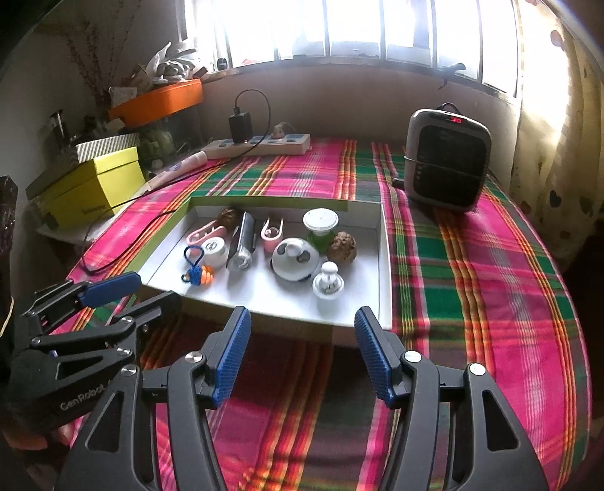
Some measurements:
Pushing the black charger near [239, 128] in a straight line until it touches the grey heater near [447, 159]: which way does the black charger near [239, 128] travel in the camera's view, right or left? right
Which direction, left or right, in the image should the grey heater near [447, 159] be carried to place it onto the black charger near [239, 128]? left
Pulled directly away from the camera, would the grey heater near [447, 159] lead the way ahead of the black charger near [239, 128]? no
